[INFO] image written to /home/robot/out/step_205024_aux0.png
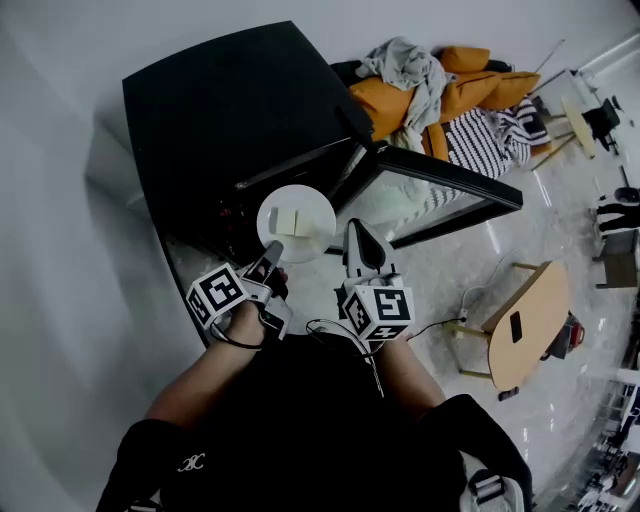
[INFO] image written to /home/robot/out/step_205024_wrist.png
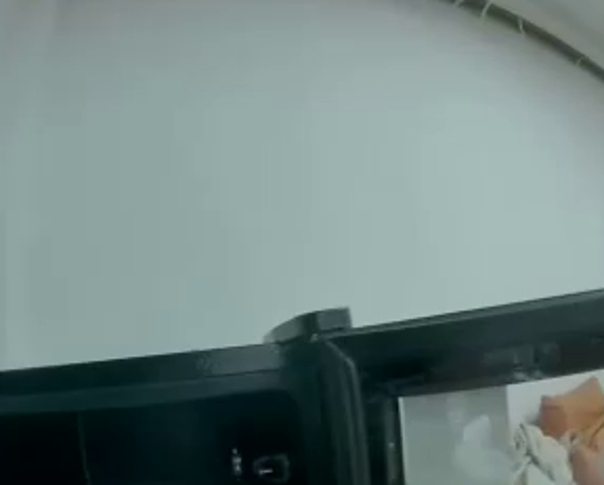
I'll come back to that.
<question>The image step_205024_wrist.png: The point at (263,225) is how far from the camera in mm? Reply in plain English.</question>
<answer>Depth: 772mm.</answer>
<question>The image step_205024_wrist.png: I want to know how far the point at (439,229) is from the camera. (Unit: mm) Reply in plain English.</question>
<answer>It's about 917mm away.</answer>
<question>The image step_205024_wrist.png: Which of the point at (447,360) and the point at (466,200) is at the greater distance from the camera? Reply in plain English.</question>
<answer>Probably the point at (466,200).</answer>
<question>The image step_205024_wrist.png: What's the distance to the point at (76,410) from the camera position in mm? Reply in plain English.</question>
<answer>Estimated at 158mm.</answer>
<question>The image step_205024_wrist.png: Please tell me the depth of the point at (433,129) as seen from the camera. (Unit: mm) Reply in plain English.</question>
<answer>Close to 1072mm.</answer>
